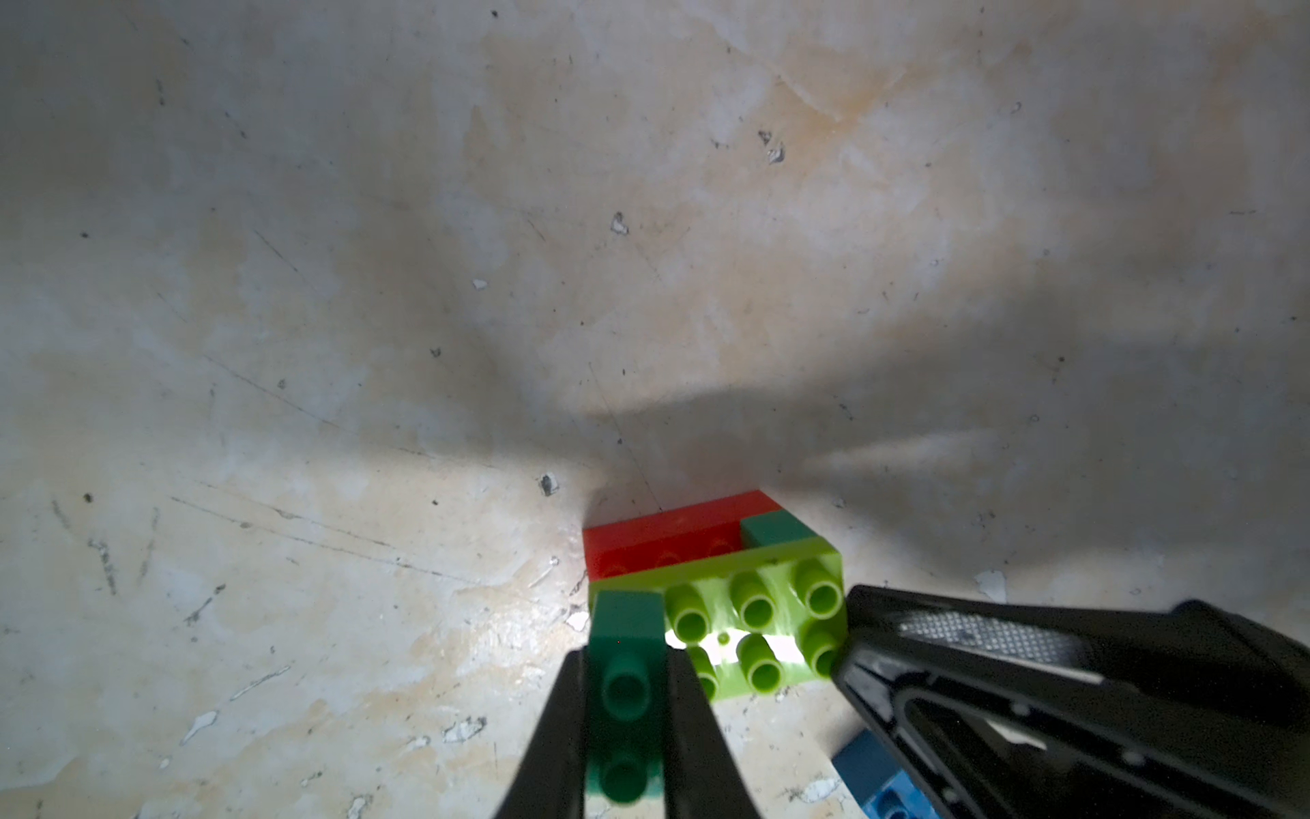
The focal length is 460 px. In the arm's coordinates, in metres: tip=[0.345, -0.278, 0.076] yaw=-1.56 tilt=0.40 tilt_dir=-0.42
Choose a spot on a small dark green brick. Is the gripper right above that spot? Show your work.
Small dark green brick: pixel (623, 691)
Spot straight below the gripper: (612, 589)
Error right in the image ≈ -0.005 m, ignoring height (the point only appears right of the landing spot because of the viewpoint)
Error up in the image ≈ 0.007 m, ignoring height (the point only appears below the landing spot because of the viewpoint)
Image right, in the arm's axes = (cos(yaw), sin(yaw)) = (cos(-1.56), sin(-1.56)) = (0.011, -1.000)
Image up, in the arm's axes = (-sin(yaw), cos(yaw)) = (1.000, 0.011)
Move = error right × image right + error up × image up = -0.005 × (0.011, -1.000) + 0.007 × (1.000, 0.011) = (0.007, 0.005) m
Goal = tip + move = (0.345, -0.278) + (0.007, 0.005) = (0.352, -0.273) m
Distance to move = √(0.007² + 0.005²) = 0.009 m
Lined up (within 0.02 m)? 0.009 < 0.02, so yes
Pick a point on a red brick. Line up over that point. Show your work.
Red brick: pixel (674, 531)
Spot straight below the gripper: (612, 589)
Error right in the image ≈ 0.019 m
Error up in the image ≈ 0.012 m
Image right, in the arm's axes = (cos(yaw), sin(yaw)) = (cos(-1.56), sin(-1.56)) = (0.011, -1.000)
Image up, in the arm's axes = (-sin(yaw), cos(yaw)) = (1.000, 0.011)
Move = error right × image right + error up × image up = 0.019 × (0.011, -1.000) + 0.012 × (1.000, 0.011) = (0.012, -0.019) m
Goal = tip + move = (0.345, -0.278) + (0.012, -0.019) = (0.357, -0.297) m
Distance to move = √(0.012² + (-0.019)²) = 0.022 m
Already lined up (within 0.02 m)? 0.022 ≥ 0.02, so no
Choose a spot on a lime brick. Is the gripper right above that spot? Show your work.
Lime brick: pixel (751, 616)
Spot straight below the gripper: (612, 589)
Error right in the image ≈ 0.030 m
Error up in the image ≈ 0.002 m
Image right, in the arm's axes = (cos(yaw), sin(yaw)) = (cos(-1.56), sin(-1.56)) = (0.011, -1.000)
Image up, in the arm's axes = (-sin(yaw), cos(yaw)) = (1.000, 0.011)
Move = error right × image right + error up × image up = 0.030 × (0.011, -1.000) + 0.002 × (1.000, 0.011) = (0.002, -0.030) m
Goal = tip + move = (0.345, -0.278) + (0.002, -0.030) = (0.347, -0.308) m
Distance to move = √(0.002² + (-0.030)²) = 0.030 m
Lined up (within 0.02 m)? 0.030 ≥ 0.02, so no
